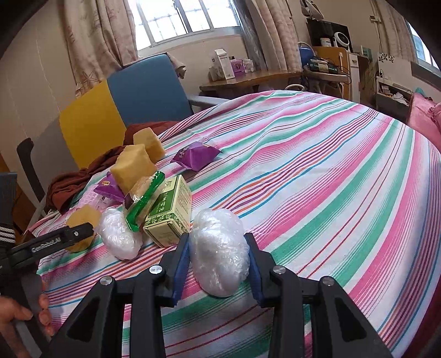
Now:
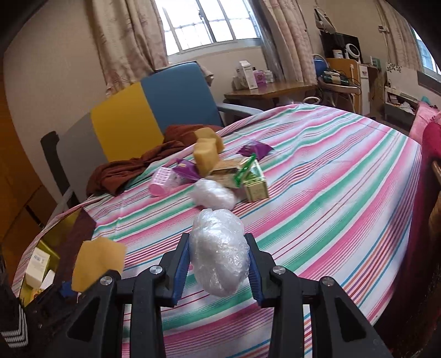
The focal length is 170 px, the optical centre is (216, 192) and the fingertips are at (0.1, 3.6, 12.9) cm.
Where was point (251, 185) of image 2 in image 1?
[152, 227]
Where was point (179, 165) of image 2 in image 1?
[102, 183]
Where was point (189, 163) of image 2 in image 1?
[114, 179]
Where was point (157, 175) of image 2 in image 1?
[85, 195]
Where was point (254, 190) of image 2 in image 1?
[158, 233]
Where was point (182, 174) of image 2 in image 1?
[106, 194]
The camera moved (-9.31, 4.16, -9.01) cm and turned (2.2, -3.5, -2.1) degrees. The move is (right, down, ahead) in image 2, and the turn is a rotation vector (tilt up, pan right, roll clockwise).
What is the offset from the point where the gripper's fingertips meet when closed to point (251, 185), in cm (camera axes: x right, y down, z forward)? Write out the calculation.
Match in image 1: (152, 227)
Lens distortion: small
Corrected for the turn = (152, 227) rotated by (-2.2, 3.5, 2.1) degrees = (162, 231)
Shift in x = 162 - 251 = -89 px
Pixels from centre = 162 - 216 = -54 px
Depth = (focal length * move right - pixels from centre * move ahead) / shift = (170 * (-9.31) - (-54) * (-9.01)) / (-89) = (-1582.7 - 486.54) / (-89) = -2069.24 / (-89) = 23.2 cm
Right of the camera = (x - centre x) * depth / focal length = (251 - 216) * 23.2 / 170 = 4.8 cm
Down from the camera = (y - centre y) * depth / focal length = (185 - 192) * 23.2 / 170 = -1.0 cm
From the fingertips = (right, down, depth) - fingertips = (4.8, -1.0, 23.2) - (0.1, 3.6, 12.9) = (4.7, -4.6, 10.3) cm
Between the fingers? no
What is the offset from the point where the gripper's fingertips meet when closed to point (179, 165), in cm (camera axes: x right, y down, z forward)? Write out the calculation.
Match in image 1: (102, 183)
Lens distortion: too large to triangulate
Depth by eye: about 33.3 cm
Right of the camera: about -7.5 cm
Down from the camera: about -5.5 cm
From the fingertips = (right, down, depth) - fingertips = (-7.5, -5.5, 33.3) - (0.1, 3.6, 12.9) = (-7.6, -9.1, 20.4) cm
Between the fingers? no
